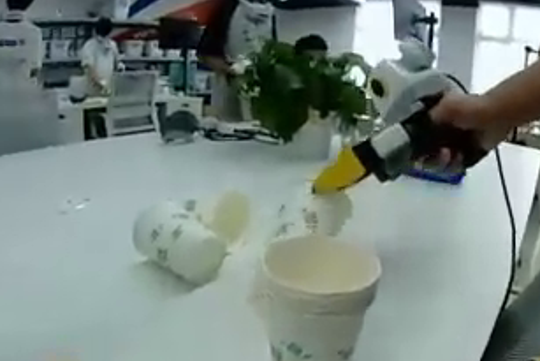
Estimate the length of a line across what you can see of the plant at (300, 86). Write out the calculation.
True size ~ 26.0 cm
Edges: (246, 96), (347, 78)
Size in the image = sqrt((347 - 246)**2 + (96 - 78)**2) = 103 px
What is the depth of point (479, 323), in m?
0.324
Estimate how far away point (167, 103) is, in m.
3.057
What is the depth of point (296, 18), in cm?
635.5
